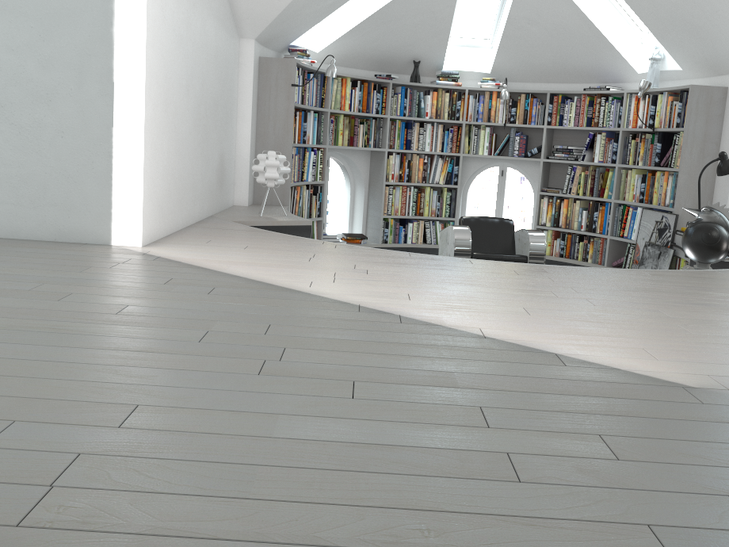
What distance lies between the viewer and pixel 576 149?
7.92 m

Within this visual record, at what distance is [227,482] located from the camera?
1308 mm

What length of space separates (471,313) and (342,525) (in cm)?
166

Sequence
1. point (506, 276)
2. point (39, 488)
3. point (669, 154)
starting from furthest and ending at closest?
point (669, 154), point (506, 276), point (39, 488)

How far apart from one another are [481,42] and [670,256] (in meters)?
3.40

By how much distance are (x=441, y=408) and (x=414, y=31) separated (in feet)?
21.6

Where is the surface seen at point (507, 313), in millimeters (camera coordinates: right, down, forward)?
(569, 159, 2807)

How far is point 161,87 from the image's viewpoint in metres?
3.93

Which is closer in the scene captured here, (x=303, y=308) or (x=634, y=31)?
(x=303, y=308)

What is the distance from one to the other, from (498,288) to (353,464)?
201 cm

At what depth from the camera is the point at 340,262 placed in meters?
3.74

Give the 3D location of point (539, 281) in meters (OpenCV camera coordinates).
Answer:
(0.88, 0.04, 3.55)

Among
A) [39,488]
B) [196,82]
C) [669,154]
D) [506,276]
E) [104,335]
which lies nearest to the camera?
[39,488]

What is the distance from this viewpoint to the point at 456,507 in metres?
1.27

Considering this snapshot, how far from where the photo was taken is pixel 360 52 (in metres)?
7.71

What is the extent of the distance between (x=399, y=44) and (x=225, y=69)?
281 cm

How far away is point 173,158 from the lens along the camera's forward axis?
14.1 ft

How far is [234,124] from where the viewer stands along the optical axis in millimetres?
6109

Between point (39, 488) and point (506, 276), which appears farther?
point (506, 276)

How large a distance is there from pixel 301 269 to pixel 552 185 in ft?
18.4

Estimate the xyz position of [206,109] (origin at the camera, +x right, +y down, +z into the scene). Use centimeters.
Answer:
(-115, -119, 504)

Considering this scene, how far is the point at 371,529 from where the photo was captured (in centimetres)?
118

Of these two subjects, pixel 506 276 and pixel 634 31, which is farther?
pixel 634 31
